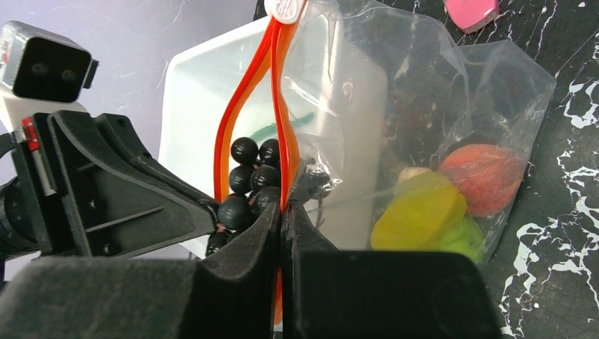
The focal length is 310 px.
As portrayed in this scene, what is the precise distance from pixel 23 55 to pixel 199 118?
0.433 metres

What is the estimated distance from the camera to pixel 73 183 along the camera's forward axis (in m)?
0.182

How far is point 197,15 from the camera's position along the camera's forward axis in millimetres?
604

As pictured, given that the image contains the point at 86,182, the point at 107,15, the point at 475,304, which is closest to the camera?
the point at 475,304

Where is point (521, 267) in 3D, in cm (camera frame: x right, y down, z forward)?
(21.0, 9.0, 28.7)

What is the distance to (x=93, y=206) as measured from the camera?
18.7 centimetres

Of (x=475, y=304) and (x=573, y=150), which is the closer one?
(x=475, y=304)

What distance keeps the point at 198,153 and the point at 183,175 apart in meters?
0.053

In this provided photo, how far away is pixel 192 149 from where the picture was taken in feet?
2.007

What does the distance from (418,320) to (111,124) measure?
0.233 meters

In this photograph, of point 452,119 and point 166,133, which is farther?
point 166,133

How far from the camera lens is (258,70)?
0.151 meters

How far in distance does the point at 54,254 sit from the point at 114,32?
0.490 metres

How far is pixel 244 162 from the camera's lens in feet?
0.671

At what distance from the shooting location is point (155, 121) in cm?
62.3

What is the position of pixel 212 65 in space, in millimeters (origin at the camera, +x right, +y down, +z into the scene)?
(-153, -187, 532)

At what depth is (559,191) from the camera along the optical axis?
0.270 metres

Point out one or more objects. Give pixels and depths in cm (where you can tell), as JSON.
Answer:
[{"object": "orange ball", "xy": [483, 177], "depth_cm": 29.8}, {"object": "orange-red zipper", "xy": [280, 141]}, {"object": "small pink block", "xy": [472, 10]}, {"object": "green ball", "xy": [463, 239], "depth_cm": 29.6}]
